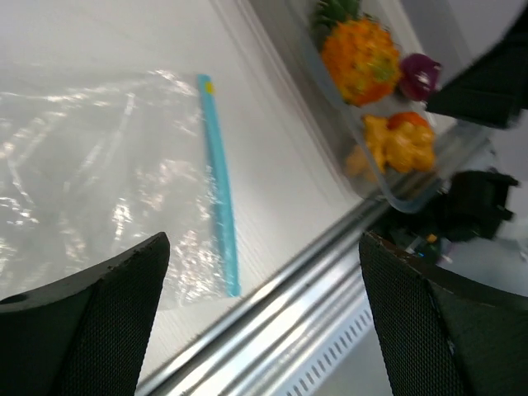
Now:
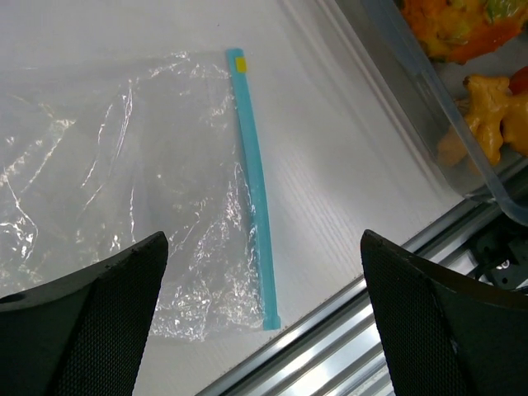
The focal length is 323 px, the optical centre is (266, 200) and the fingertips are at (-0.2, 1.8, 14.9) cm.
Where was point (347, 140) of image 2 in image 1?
[285, 153]
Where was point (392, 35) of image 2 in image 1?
[321, 82]
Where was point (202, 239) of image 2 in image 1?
[177, 224]
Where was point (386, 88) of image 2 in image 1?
[311, 118]
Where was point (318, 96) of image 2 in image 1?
[264, 118]
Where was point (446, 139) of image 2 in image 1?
[351, 157]
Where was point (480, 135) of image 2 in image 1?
[373, 155]
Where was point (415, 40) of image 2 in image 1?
[335, 88]
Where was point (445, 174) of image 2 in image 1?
[350, 181]
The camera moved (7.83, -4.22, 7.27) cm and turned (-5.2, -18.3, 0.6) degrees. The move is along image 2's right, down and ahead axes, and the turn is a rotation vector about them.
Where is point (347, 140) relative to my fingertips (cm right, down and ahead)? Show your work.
In image 1: (285, 153)
Lens distortion: small
With the camera's turn undone = (285, 153) rotated by (5.2, 18.3, -0.6) degrees = (395, 117)
Parallax in x = 395 - 347 = 48 px
Pixels from centre = 395 - 266 = 129 px
Depth = (focal length × move right - pixels from centre × move ahead) / parallax = (323 × 7.83 - 129 × 7.27) / 48 = (2529.09 - 937.83) / 48 = 1591.26 / 48 = 33.2 cm
Right of the camera = (x - centre x) × depth / focal length = (347 - 266) × 33.2 / 323 = 8.3 cm
Down from the camera = (y - centre y) × depth / focal length = (140 - 200) × 33.2 / 323 = -6.2 cm
Offset = (right, down, depth) - fingertips = (8.3, -6.2, 33.2) - (-0.2, 1.8, 14.9) = (8.5, -8.0, 18.3) cm
Would closing now pinch that exact spot? no
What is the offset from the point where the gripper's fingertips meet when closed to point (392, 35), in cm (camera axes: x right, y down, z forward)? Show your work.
In image 1: (321, 82)
Lens distortion: small
With the camera's turn undone = (321, 82) rotated by (5.2, 18.3, -0.6) degrees = (441, 30)
Parallax in x = 441 - 392 = 49 px
Pixels from centre = 441 - 266 = 175 px
Depth = (focal length × move right - pixels from centre × move ahead) / parallax = (323 × 7.83 - 175 × 7.27) / 49 = (2529.09 - 1272.25) / 49 = 1256.84 / 49 = 25.6 cm
Right of the camera = (x - centre x) × depth / focal length = (392 - 266) × 25.6 / 323 = 10.0 cm
Down from the camera = (y - centre y) × depth / focal length = (35 - 200) × 25.6 / 323 = -13.1 cm
Offset = (right, down, depth) - fingertips = (10.0, -13.1, 25.6) - (-0.2, 1.8, 14.9) = (10.2, -14.9, 10.7) cm
Would closing now pinch that exact spot? no
